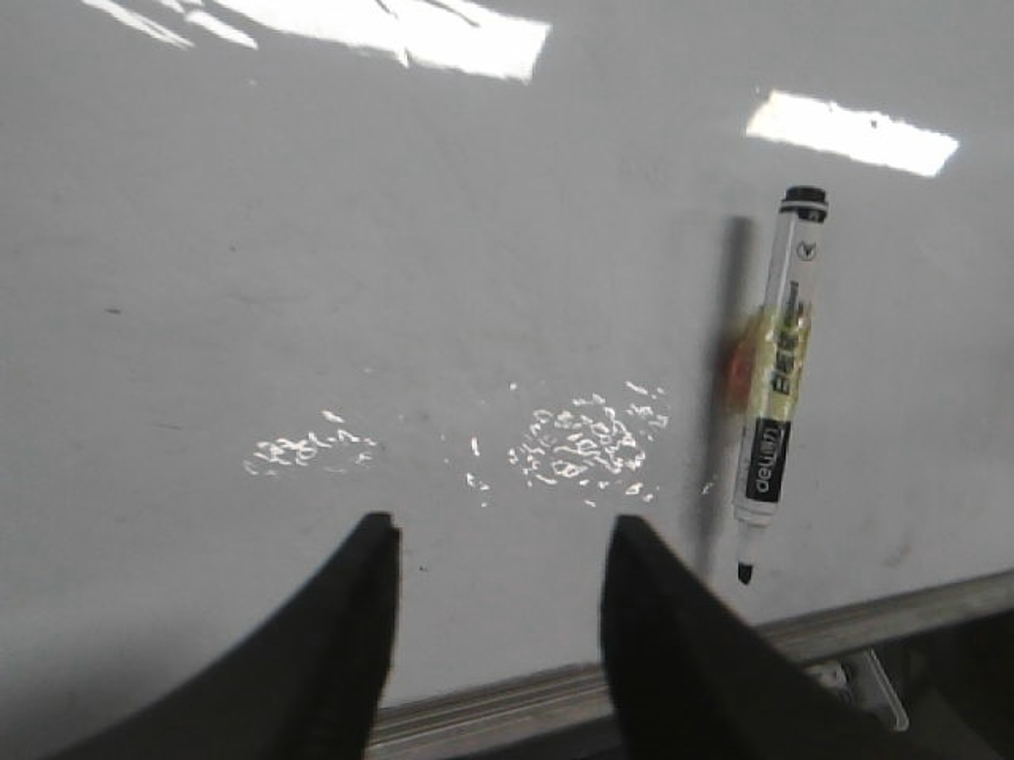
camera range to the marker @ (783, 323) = 26.1 cm.
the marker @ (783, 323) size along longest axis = 13.5 cm.
